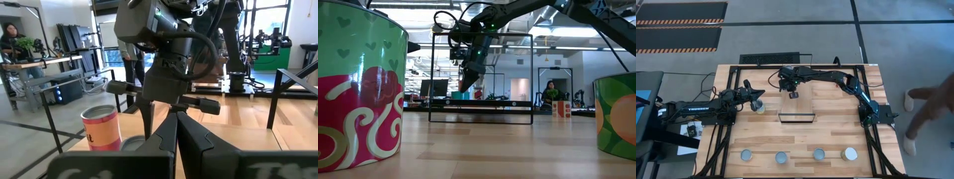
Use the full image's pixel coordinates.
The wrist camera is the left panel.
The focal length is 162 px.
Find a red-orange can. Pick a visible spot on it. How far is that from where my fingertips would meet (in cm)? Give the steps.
Where the fingertips would meet: at (175, 119), depth ≈ 11.0 cm
Red-orange can: at (102, 130), depth ≈ 28.7 cm
Ahead = object depth − fingertip depth = 28.7 − 11.0 = 17.7 cm
Right of the fingertips ≈ -11.5 cm
Down from the fingertips ≈ 5.1 cm
Total distance = √(ahead² + right² + down²) = √(17.7² + (-11.5)² + 5.1²) = 21.7 cm
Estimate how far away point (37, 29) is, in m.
3.479
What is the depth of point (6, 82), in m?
2.963
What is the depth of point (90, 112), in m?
0.314
